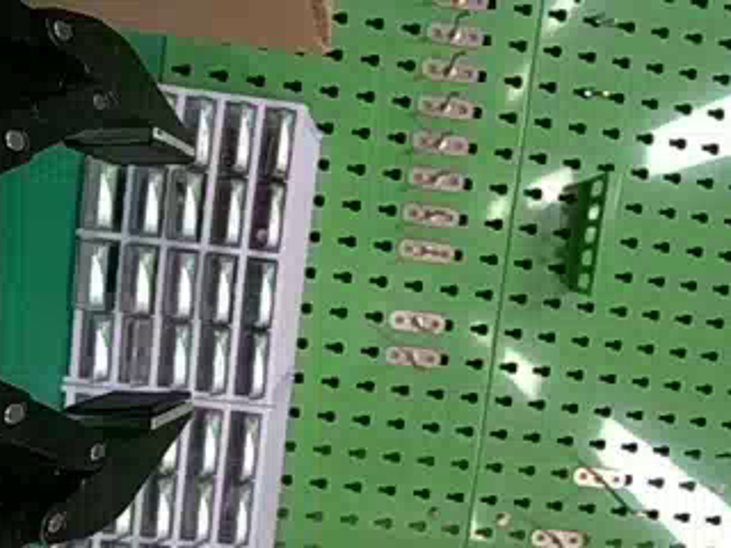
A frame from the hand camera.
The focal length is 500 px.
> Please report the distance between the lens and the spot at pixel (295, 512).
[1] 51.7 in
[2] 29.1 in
2
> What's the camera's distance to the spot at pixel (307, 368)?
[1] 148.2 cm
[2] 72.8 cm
2
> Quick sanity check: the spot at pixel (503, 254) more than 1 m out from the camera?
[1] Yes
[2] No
2
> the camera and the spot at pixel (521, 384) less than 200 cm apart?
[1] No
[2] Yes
2
